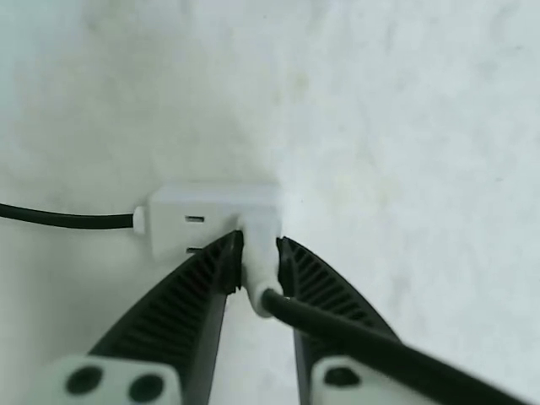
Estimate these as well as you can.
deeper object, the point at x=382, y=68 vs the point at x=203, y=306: The point at x=382, y=68
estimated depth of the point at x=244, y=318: 0.171 m
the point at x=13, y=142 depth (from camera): 0.162 m
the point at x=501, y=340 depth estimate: 0.171 m
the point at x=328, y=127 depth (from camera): 0.156 m
